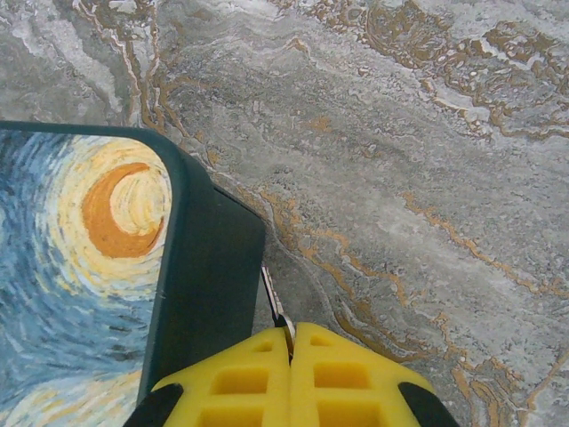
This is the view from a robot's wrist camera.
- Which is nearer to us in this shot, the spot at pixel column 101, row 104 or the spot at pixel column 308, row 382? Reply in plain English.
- The spot at pixel column 308, row 382, by the look of it.
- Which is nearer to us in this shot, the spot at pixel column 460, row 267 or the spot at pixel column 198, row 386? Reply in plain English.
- The spot at pixel column 198, row 386, by the look of it.
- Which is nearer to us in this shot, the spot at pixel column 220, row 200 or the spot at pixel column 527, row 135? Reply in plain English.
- The spot at pixel column 220, row 200, by the look of it.
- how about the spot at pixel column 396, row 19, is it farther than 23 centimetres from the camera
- no
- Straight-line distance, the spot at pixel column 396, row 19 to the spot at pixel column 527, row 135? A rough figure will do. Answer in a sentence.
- The distance is about 7 centimetres.
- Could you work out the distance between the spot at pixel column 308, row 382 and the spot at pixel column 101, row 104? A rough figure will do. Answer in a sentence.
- They're about 16 centimetres apart.
